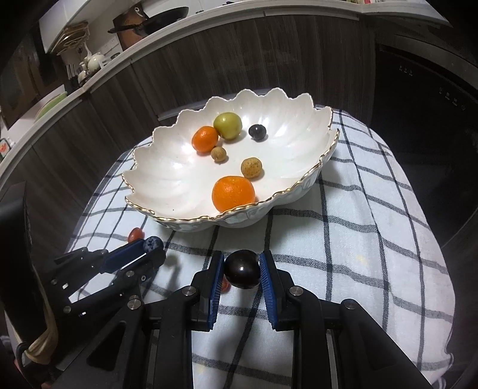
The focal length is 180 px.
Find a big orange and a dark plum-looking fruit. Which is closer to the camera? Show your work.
Big orange: at (234, 193), depth ~ 17.2 cm
Dark plum-looking fruit: at (242, 272), depth ~ 11.2 cm
Comparison: 11.2 < 17.2
Closer: dark plum-looking fruit
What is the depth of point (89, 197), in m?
0.71
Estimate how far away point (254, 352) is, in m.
0.11
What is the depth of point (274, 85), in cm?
59.8
